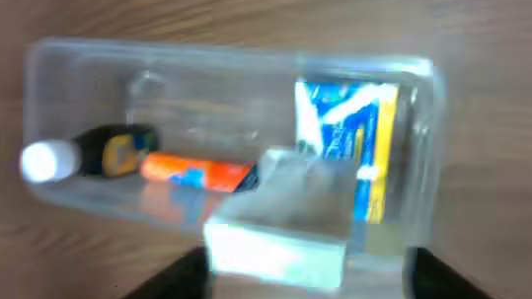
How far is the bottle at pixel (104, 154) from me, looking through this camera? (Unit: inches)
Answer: That's 11.0 in.
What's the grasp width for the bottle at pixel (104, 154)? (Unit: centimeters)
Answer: About 4.0 cm across.
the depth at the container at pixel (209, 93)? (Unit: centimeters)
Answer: Roughly 33.1 cm.
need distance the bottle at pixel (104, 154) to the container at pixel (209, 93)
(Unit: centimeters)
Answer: The distance is about 11.3 cm.
